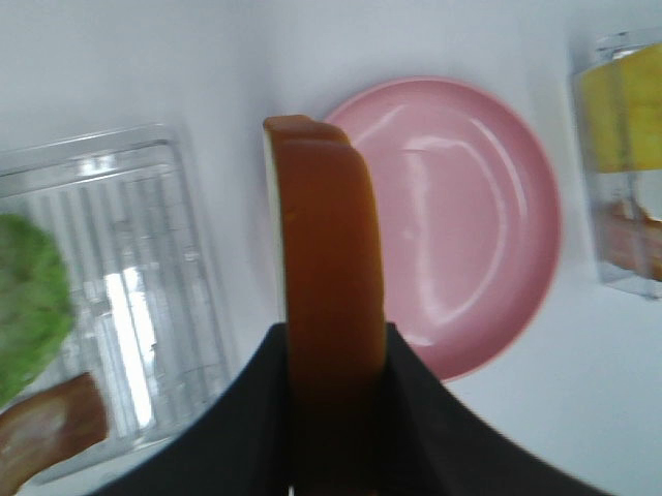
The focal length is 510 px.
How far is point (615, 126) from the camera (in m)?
0.373
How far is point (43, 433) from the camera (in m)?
0.305
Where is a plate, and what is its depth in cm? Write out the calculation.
Pixel: (465, 185)
Opposite edges: (419, 77), (501, 350)
Size in pixels = √((501 - 419)² + (350 - 77)²) = 285 px
True size ≈ 20.0 cm
Distance from the camera = focal length · true size / size in pixels = 510 · 20.0 / 285 = 35.8 cm
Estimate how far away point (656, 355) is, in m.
0.438
